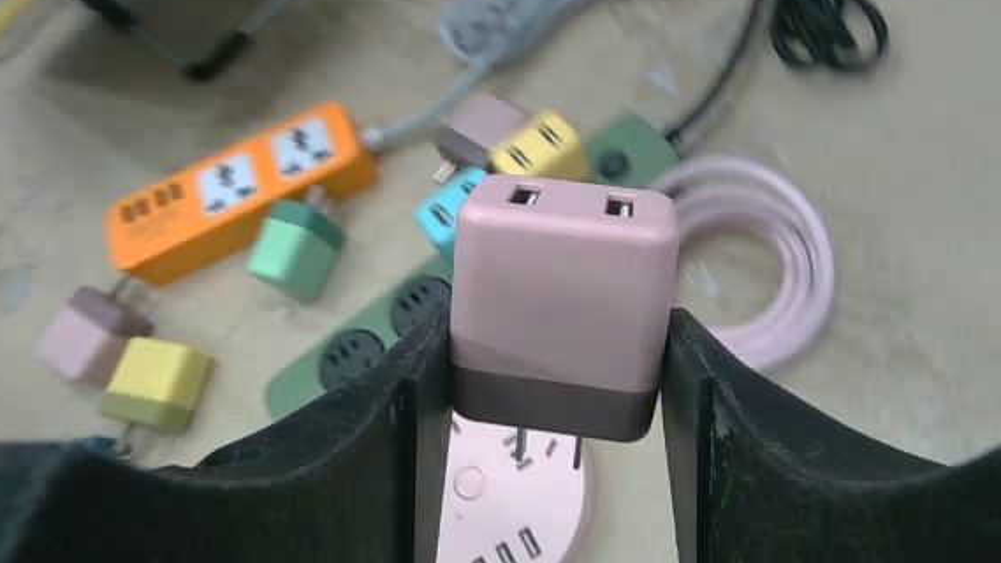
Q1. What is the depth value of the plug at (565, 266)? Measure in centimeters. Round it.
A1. 12 cm

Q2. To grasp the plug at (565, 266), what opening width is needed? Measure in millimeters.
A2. 39 mm

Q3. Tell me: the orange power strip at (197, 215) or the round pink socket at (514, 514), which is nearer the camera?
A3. The round pink socket

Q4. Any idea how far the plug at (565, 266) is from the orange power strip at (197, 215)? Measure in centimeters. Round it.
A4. 35 cm

